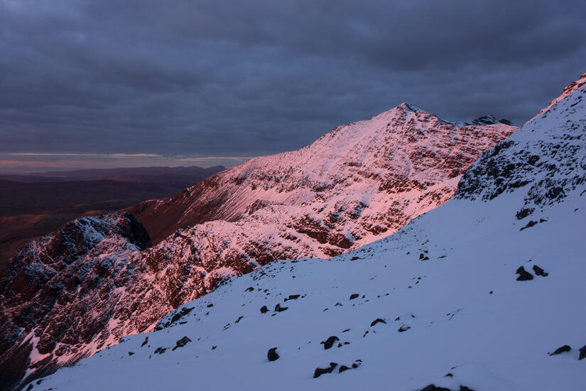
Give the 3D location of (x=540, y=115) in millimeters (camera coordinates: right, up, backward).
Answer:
(39302, 12705, -42969)

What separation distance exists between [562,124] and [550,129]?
1.29 meters

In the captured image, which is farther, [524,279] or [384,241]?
[384,241]

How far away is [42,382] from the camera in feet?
52.4

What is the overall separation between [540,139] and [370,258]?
2812 cm

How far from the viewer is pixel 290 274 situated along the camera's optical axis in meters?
26.8

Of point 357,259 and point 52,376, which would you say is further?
point 357,259

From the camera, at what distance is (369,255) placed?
93.7 ft

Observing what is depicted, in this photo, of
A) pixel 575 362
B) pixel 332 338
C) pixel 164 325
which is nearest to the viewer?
pixel 575 362

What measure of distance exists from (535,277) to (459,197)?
118 ft

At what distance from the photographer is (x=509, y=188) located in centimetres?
3181

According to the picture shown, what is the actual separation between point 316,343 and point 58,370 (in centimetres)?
1828

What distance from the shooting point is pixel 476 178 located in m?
40.5

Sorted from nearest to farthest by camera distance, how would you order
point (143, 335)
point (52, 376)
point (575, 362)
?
point (575, 362), point (52, 376), point (143, 335)

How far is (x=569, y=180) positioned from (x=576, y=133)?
40.7 ft

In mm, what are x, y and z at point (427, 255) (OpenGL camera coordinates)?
(10261, -4563, -20547)

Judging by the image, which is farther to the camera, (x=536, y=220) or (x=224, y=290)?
(x=224, y=290)

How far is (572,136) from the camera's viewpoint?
29.1 metres

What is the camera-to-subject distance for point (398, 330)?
9.10m

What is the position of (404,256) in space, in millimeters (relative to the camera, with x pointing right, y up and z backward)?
(9562, -5207, -23172)

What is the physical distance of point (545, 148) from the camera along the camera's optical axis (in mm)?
31812

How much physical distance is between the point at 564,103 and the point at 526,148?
1028 cm

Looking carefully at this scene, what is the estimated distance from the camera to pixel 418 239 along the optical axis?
29.5m
